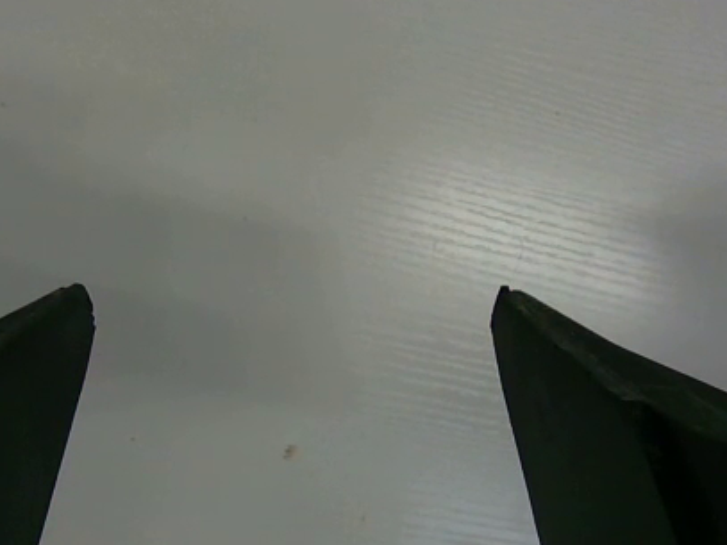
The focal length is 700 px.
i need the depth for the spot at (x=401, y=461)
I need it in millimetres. 297 mm.
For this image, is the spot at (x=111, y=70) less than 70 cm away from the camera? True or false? True.
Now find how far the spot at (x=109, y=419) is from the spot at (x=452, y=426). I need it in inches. 5.5 in.
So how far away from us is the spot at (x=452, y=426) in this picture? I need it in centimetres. 29.7 cm.
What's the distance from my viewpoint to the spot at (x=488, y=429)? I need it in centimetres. 29.9 cm.
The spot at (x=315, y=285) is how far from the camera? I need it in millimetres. 284 mm.
